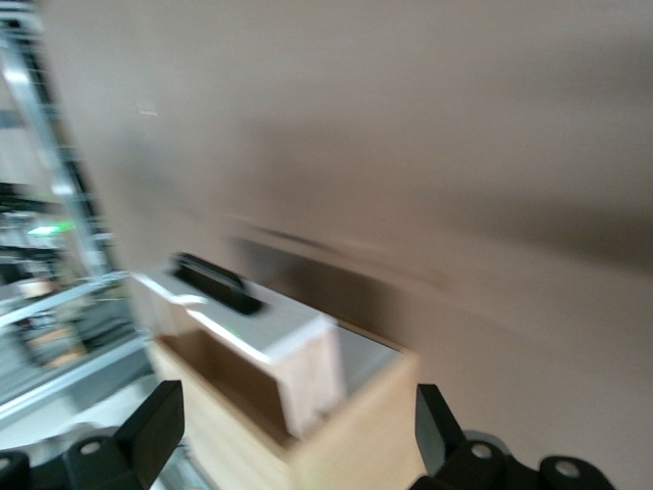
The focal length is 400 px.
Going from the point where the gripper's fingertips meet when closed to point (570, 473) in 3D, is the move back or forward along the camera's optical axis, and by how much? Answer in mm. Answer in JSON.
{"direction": "back", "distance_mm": 71}

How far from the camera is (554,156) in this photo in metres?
0.294

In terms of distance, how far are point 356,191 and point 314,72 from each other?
13.7cm

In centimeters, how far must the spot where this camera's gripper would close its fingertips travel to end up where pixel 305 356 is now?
20.7

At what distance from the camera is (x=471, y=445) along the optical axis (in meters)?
0.107

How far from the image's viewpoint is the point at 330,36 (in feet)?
1.306

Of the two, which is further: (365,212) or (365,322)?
(365,322)

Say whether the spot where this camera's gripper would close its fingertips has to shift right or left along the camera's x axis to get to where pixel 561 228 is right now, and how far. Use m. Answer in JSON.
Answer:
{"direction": "right", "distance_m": 0.194}

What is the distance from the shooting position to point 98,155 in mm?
1116

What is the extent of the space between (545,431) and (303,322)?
26.6 centimetres

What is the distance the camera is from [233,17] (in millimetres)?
491

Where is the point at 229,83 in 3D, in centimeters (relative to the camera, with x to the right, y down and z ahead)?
(-13.9, -22.8, 54.7)

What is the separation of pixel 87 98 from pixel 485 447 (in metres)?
1.197

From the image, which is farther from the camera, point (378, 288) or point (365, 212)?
point (378, 288)

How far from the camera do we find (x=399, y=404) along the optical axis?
19.29 inches

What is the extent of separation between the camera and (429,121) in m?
0.356

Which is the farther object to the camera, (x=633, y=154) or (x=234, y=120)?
(x=234, y=120)

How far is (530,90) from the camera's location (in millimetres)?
289

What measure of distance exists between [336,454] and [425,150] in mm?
325

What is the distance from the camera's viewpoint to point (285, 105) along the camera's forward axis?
0.484 m

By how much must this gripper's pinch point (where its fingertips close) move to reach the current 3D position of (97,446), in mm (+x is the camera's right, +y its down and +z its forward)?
(-52, -6, -58)

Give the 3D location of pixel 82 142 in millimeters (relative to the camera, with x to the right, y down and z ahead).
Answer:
(-749, -316, 1186)

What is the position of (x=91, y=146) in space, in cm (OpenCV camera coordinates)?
(-68.7, -28.9, 113.1)

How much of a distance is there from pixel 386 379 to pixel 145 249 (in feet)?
2.971

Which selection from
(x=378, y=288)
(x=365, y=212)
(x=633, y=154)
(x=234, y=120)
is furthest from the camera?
(x=234, y=120)

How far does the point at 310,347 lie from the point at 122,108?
76.4 centimetres

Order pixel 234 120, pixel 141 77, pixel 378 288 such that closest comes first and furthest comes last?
1. pixel 378 288
2. pixel 234 120
3. pixel 141 77
